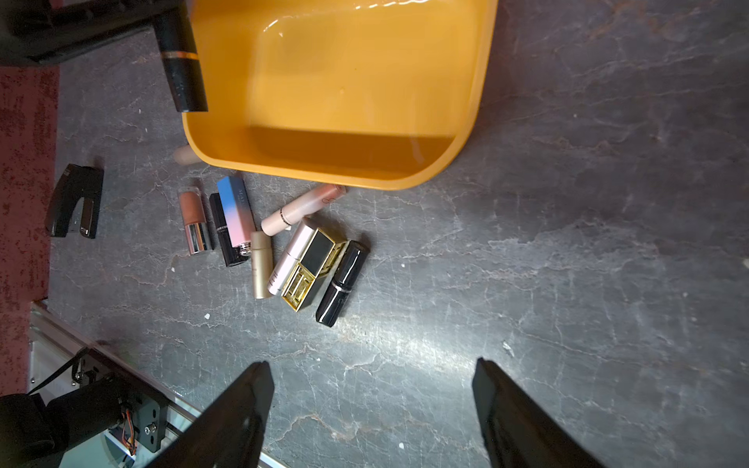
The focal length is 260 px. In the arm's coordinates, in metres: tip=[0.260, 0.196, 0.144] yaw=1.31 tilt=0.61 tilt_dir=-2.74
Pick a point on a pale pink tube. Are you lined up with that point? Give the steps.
Pale pink tube: at (323, 194)
Spot straight below the gripper: (434, 295)
Gap right in the picture ≈ -0.096 m
Gap up in the picture ≈ 0.081 m
Picture right, in the arm's axes = (cos(yaw), sin(yaw)) = (cos(1.31), sin(1.31)) = (0.258, 0.966)
Picture up, in the arm's axes = (-sin(yaw), cos(yaw)) = (-0.966, 0.258)
Move = gap right * picture right + gap up * picture up = -0.096 * (0.258, 0.966) + 0.081 * (-0.966, 0.258) = (-0.103, -0.072) m
Goal = tip + move = (0.260, 0.196) + (-0.103, -0.072) = (0.157, 0.124) m
Distance to move = sqrt((-0.103)^2 + (-0.072)^2) = 0.126 m
Lined up (within 0.02 m)? 0.126 >= 0.02, so no
